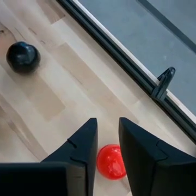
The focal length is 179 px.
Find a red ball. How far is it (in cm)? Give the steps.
Position in the image: (111, 162)
Edges: (105, 145), (114, 179)
Size in the image = √((114 − 105)² + (179 − 145)²) = 35 px
Physical size ≈ 5.2 cm
Depth = focal length × physical size ÷ size in the image = 179 × 5.2 ÷ 35 = 26.6 cm
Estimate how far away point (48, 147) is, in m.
0.30
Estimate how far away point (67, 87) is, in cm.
34.3
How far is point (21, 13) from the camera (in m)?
0.39
